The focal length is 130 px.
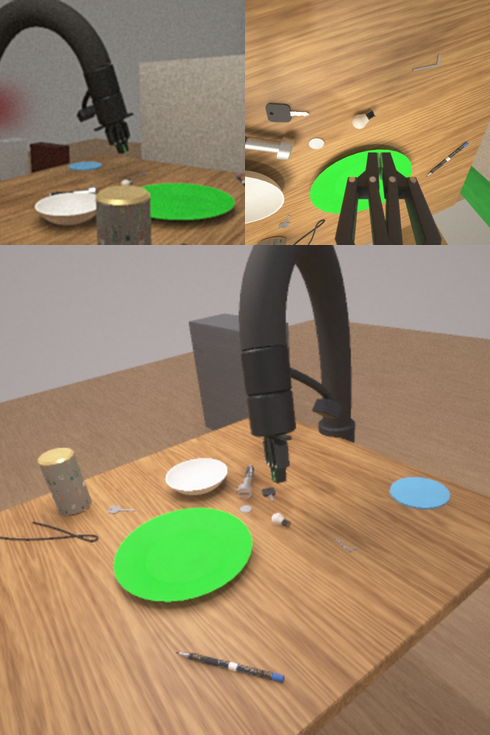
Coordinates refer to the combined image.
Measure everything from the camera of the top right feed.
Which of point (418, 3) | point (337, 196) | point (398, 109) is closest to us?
point (418, 3)

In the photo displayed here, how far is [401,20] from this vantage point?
145mm

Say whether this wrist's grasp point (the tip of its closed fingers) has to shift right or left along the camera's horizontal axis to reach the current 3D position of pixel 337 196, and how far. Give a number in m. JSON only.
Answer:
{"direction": "left", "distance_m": 0.080}

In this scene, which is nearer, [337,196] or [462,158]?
[337,196]

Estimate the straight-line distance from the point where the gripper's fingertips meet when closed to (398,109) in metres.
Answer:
0.110

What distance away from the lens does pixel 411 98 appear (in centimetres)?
20.8

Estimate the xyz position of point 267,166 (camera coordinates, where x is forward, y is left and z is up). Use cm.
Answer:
(20.6, 15.8, -7.0)

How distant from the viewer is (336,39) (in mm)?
139

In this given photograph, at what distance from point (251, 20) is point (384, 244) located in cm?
19.2

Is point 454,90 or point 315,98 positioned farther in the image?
point 454,90

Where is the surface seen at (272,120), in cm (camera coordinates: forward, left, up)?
(16.4, 12.0, 0.2)

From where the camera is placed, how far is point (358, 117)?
183mm

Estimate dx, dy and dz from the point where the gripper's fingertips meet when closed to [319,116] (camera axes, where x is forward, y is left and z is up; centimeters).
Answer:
(5.5, 7.9, 4.4)

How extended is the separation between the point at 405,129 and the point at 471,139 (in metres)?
0.211

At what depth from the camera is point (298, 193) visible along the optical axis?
262mm

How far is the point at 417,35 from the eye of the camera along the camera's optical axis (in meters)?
0.157

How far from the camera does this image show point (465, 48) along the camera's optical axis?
184mm

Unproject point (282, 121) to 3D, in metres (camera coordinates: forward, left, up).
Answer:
(0.168, 0.110, 0.001)

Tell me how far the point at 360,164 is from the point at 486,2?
0.297 m

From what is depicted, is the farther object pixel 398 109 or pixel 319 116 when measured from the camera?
pixel 398 109

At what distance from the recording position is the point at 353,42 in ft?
0.473

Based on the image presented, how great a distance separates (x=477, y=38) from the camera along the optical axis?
0.593ft

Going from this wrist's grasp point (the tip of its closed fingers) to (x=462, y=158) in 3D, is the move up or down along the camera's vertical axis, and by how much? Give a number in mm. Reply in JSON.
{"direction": "down", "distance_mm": 70}

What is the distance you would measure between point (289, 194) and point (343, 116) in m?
0.203

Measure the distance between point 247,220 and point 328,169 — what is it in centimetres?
16.0

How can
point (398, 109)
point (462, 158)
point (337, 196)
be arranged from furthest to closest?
point (462, 158) > point (337, 196) > point (398, 109)

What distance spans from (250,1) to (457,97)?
293 mm
